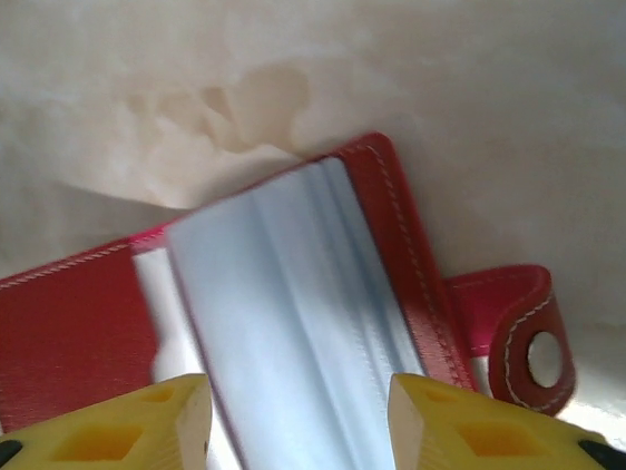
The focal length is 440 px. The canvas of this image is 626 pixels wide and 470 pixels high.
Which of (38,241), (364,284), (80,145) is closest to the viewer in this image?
(364,284)

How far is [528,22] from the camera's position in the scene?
0.10 metres

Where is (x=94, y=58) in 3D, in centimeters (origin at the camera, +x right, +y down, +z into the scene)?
(-8.3, -6.7, 16.1)

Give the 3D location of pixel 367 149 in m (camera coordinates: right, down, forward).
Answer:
(0.014, -0.022, 0.115)

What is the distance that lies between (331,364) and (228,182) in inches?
2.58

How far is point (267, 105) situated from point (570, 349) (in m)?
0.10

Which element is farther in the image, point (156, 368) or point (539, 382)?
point (156, 368)

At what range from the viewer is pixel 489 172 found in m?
0.10

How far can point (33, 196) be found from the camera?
0.646ft

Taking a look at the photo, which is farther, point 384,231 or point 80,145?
point 80,145

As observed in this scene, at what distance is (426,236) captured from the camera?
11.5 centimetres

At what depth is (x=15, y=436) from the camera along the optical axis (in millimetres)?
65

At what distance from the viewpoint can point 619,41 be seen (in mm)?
89

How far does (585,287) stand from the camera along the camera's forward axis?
0.330ft

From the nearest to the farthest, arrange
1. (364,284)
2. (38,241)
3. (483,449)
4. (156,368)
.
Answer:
1. (483,449)
2. (364,284)
3. (156,368)
4. (38,241)

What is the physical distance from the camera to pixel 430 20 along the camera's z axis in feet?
0.34

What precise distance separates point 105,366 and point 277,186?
0.09 m

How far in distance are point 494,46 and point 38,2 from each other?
0.17m

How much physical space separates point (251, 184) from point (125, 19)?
77 mm

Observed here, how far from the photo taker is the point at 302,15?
12.0 cm

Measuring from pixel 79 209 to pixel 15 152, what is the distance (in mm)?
51

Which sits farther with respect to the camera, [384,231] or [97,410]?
[384,231]

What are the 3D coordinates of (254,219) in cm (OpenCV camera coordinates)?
(-1.7, -0.4, 12.3)
